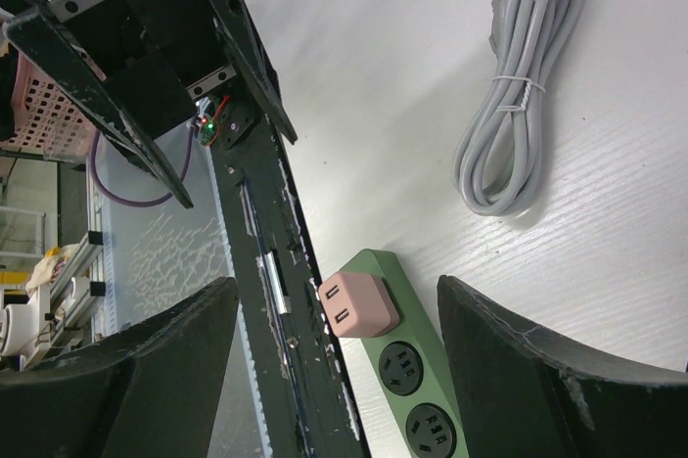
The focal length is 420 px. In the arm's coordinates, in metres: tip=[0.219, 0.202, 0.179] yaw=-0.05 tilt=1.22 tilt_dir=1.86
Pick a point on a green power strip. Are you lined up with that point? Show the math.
Green power strip: at (377, 263)
Where the gripper would land if lowered straight down: (512, 300)
Offset right in the image ~ -0.089 m
Offset up in the image ~ 0.030 m
Image right, in the arm's axes = (cos(yaw), sin(yaw)) = (cos(-0.05), sin(-0.05)) = (0.999, -0.050)
Image up, in the arm's axes = (-sin(yaw), cos(yaw)) = (0.050, 0.999)
Move = offset right * image right + offset up * image up = -0.089 * (0.999, -0.050) + 0.030 * (0.050, 0.999) = (-0.087, 0.034) m
Goal = tip + move = (0.219, 0.202) + (-0.087, 0.034) = (0.132, 0.236) m
Distance to move = sqrt((-0.087)**2 + 0.034**2) = 0.093 m
Lined up (within 0.02 m)? 0.093 >= 0.02, so no
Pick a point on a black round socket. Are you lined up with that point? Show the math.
Black round socket: at (400, 361)
Where the gripper would land if lowered straight down: (512, 300)
Offset right in the image ~ -0.069 m
Offset up in the image ~ -0.041 m
Image right, in the arm's axes = (cos(yaw), sin(yaw)) = (cos(-0.05), sin(-0.05)) = (0.999, -0.050)
Image up, in the arm's axes = (-sin(yaw), cos(yaw)) = (0.050, 0.999)
Move = offset right * image right + offset up * image up = -0.069 * (0.999, -0.050) + (-0.041) * (0.050, 0.999) = (-0.071, -0.038) m
Goal = tip + move = (0.219, 0.202) + (-0.071, -0.038) = (0.148, 0.164) m
Distance to move = sqrt((-0.071)**2 + (-0.038)**2) = 0.081 m
Lined up (within 0.02 m)? 0.081 >= 0.02, so no
